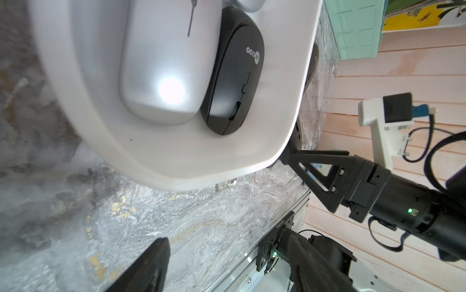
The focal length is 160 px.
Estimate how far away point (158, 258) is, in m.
0.082
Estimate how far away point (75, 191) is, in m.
0.094
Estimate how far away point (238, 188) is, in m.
0.230
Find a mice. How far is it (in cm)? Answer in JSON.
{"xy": [172, 32], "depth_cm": 8.6}
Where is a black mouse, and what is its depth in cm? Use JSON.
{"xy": [230, 93], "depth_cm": 13.0}
